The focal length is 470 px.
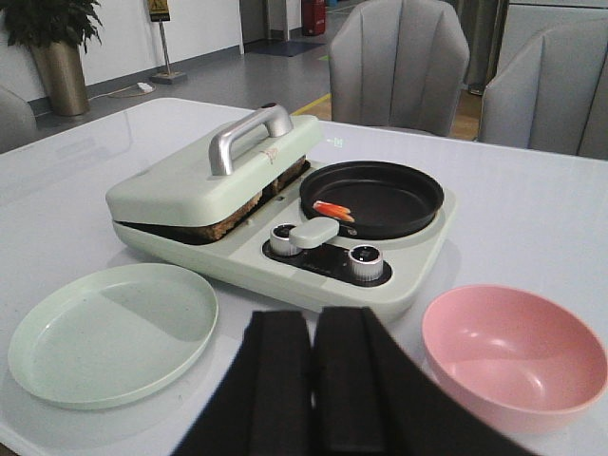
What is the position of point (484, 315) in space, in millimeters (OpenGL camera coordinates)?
(162, -88, -418)

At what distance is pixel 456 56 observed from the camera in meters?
1.581

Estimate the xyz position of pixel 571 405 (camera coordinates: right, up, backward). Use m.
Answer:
(0.191, -0.133, -0.333)

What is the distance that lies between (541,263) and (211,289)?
1.222 feet

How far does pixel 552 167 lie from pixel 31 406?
77.0 centimetres

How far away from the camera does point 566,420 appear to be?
30.5 cm

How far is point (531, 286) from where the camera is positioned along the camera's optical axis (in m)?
0.504

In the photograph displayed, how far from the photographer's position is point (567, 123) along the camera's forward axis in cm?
118.5

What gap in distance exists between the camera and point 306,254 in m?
0.459

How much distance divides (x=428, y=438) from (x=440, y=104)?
1730mm

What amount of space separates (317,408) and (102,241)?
1.897 ft

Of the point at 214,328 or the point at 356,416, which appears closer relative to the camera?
the point at 356,416

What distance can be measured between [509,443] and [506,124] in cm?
125.2

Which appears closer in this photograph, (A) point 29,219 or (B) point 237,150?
(B) point 237,150

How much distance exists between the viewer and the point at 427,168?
76.7cm

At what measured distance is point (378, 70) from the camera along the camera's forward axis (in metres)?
1.753

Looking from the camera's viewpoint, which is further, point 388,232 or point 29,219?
point 29,219

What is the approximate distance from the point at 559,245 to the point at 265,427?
1.925ft

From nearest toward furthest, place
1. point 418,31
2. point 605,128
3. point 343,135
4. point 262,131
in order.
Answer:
1. point 262,131
2. point 343,135
3. point 605,128
4. point 418,31

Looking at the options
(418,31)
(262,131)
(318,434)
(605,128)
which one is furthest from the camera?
(418,31)

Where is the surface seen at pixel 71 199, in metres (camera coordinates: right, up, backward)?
(-0.344, 0.026, -0.706)

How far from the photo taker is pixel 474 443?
0.068 metres

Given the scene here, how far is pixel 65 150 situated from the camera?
885mm
